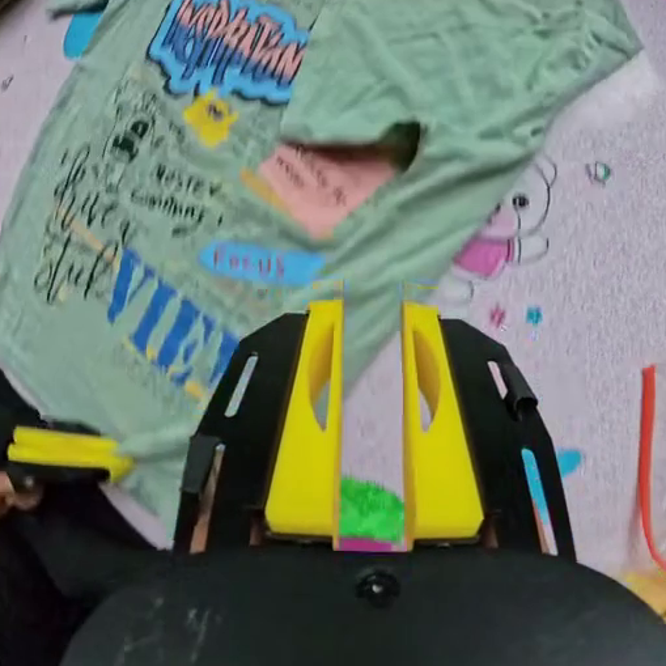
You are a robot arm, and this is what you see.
Operator: What is the distance between the camera and the light green short-sleeve shirt near 428,28?
Robot: 249 mm.
Operator: Depth to the surface at 251,216, please.
Robot: 308 mm.
Operator: How long would a straight line from the surface at 421,92 to the surface at 306,50 be?
Robot: 113 mm.
Operator: Give me the direct distance from the red strip near 647,459 to the surface at 236,87.
Robot: 571 mm.
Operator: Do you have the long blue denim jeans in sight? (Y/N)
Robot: N.
Operator: Do you see a pink patterned sheet anywhere? (Y/N)
Robot: Y.
